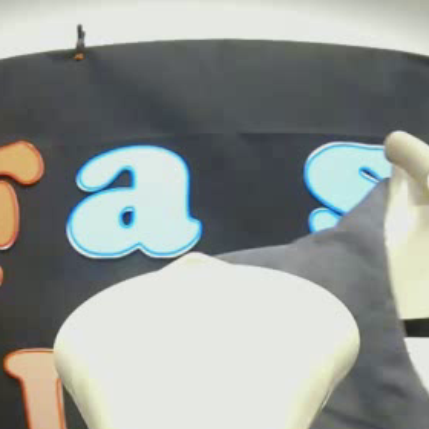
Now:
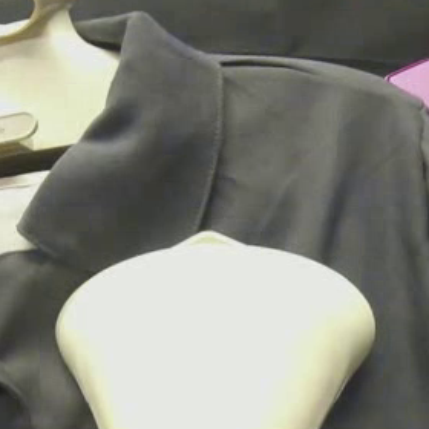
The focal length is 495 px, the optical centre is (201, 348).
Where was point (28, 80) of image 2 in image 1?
out of view
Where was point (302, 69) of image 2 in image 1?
out of view
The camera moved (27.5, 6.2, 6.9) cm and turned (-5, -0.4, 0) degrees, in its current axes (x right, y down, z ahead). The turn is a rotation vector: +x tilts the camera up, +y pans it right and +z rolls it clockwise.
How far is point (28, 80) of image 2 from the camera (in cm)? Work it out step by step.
Match in image 1: out of view, so can't triangulate
Depth by eye ≈ 21.2 cm
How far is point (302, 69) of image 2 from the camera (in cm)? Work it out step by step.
Match in image 1: out of view, so can't triangulate
Depth by eye ≈ 20.8 cm
